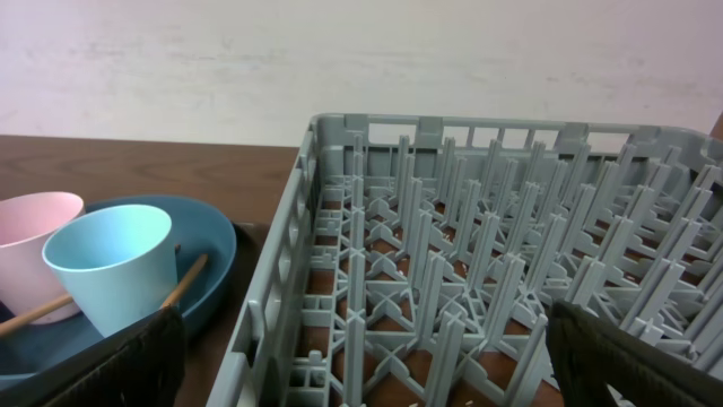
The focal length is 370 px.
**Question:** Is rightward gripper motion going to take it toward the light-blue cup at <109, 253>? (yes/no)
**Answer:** no

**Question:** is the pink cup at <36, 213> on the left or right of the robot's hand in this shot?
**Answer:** left

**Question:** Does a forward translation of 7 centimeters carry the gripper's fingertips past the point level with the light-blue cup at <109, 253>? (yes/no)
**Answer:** no

